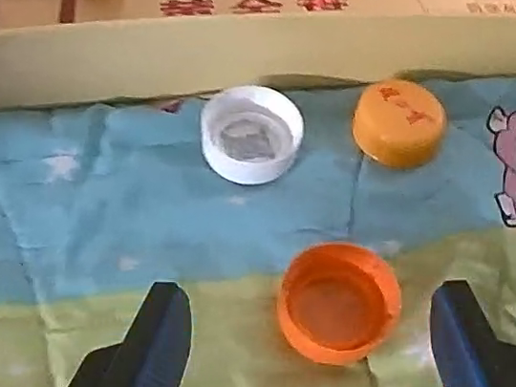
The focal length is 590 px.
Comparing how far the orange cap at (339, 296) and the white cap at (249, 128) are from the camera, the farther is the white cap.
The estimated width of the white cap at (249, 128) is 0.030 metres.
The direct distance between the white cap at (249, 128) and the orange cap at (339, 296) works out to 0.061 metres.
